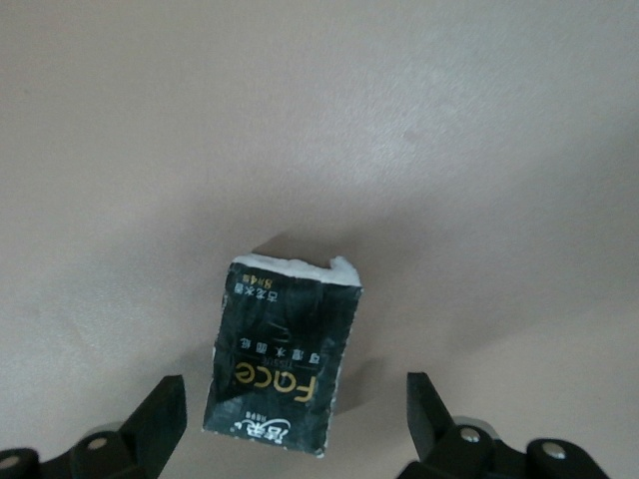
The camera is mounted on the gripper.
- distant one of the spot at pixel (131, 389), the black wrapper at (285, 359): The spot at pixel (131, 389).
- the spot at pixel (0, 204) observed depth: 17.6 cm.
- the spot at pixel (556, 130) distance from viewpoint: 16.1 cm.
